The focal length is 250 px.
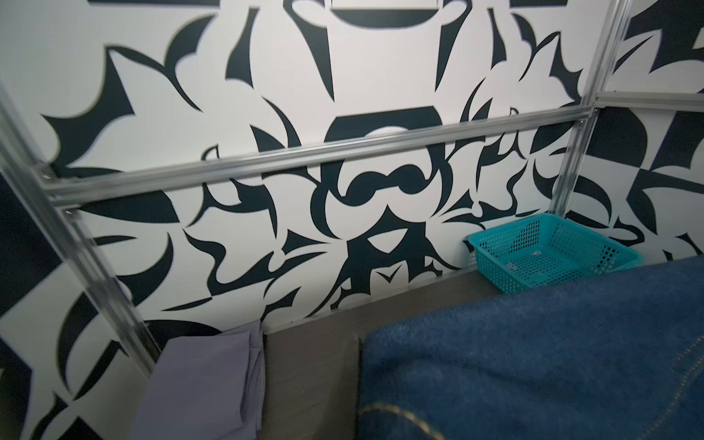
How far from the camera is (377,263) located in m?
0.694

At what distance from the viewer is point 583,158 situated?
28.92 inches

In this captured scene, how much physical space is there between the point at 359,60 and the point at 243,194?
1.123 feet

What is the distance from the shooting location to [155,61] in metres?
0.386

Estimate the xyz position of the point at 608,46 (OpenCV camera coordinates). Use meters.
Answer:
(0.630, -0.393, 0.624)

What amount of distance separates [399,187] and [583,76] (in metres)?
0.576

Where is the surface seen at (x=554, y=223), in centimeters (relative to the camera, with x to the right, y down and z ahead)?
(63.5, 3.6, 80.5)

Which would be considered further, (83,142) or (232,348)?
(232,348)

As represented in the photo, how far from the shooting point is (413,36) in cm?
49.2

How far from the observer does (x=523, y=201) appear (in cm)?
78.7

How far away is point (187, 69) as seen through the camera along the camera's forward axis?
403 mm

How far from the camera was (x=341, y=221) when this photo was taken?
60.9 cm

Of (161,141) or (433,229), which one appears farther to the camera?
(433,229)

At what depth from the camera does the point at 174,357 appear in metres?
0.502

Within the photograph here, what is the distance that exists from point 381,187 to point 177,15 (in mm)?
463

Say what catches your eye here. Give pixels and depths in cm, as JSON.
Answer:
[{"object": "pale lavender-grey skirt", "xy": [205, 381], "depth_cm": 45.8}, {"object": "empty teal basket", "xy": [552, 251], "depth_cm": 81.0}]

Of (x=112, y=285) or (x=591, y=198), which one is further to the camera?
(x=591, y=198)

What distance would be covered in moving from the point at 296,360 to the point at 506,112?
76.3cm
